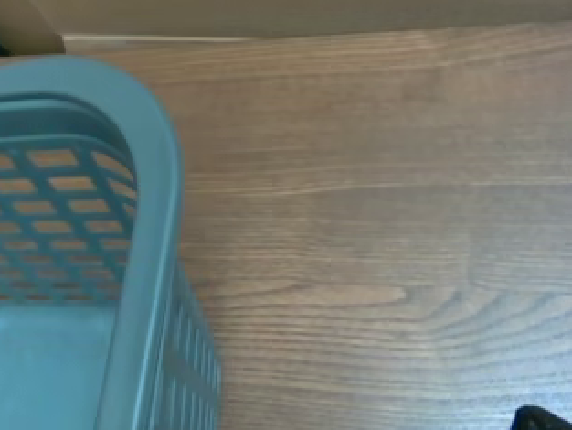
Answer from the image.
<question>How far away from the viewer does pixel (128, 355) sit? Give it in cm. Number only.</question>
<answer>18.4</answer>
<question>Is the camera more than 30 centimetres away from pixel (362, 405)?</question>
<answer>yes</answer>
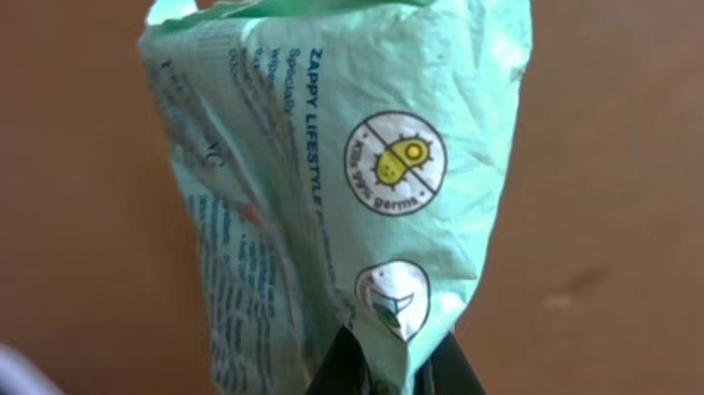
<question>How far away from the viewer does pixel (689, 85) sit? Give it in cm. Number only.</question>
<answer>16.1</answer>
<question>Is the camera more than 8 centimetres away from pixel (701, 336)?</question>
<answer>yes</answer>
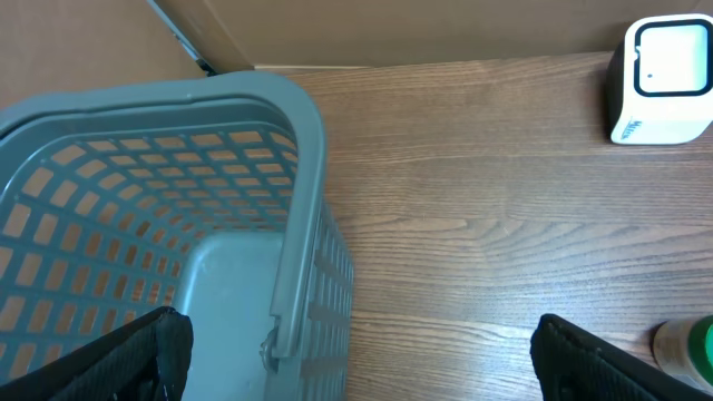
<question>How far away from the viewer does pixel (201, 168) sit? Give it in cm. Number only.</question>
<answer>33.3</answer>
<question>Is the camera more than 20 centimetres away from pixel (117, 155)?</question>
<answer>yes</answer>
